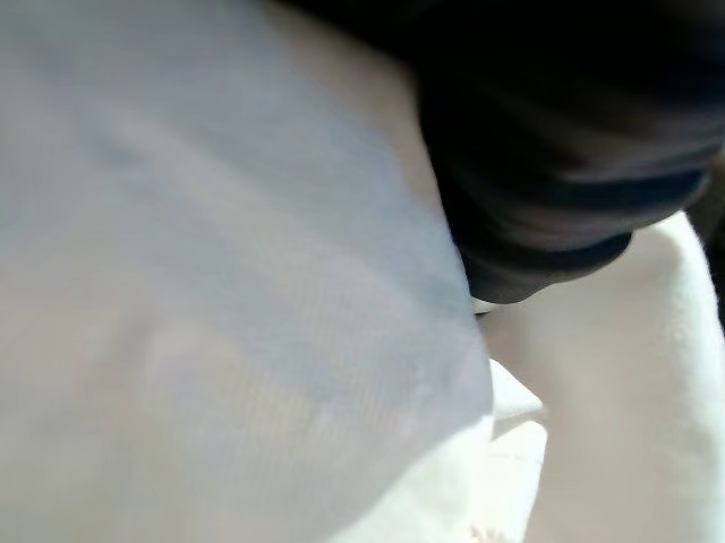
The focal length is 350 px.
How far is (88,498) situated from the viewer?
0.198ft

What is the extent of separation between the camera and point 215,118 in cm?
6.6

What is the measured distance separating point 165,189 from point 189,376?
3.6 cm

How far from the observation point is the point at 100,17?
0.191 ft

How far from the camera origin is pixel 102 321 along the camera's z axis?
6.4 cm

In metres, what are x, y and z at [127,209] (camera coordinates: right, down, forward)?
(-0.046, -0.015, 0.065)

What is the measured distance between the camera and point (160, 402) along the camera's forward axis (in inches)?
2.58

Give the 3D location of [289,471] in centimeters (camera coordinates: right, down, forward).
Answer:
(-1.6, 3.5, 6.9)

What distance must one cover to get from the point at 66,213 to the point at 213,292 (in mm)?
27

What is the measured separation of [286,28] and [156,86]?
0.025m

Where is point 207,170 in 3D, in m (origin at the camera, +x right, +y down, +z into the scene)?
(-0.032, -0.024, 0.068)

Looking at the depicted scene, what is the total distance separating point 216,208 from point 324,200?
0.070 feet

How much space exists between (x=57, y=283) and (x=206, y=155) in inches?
1.35

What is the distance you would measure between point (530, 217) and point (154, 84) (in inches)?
2.91

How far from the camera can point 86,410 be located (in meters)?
0.063

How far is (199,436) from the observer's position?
0.066m

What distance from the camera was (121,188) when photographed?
2.54 inches

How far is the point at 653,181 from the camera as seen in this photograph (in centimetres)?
6.4
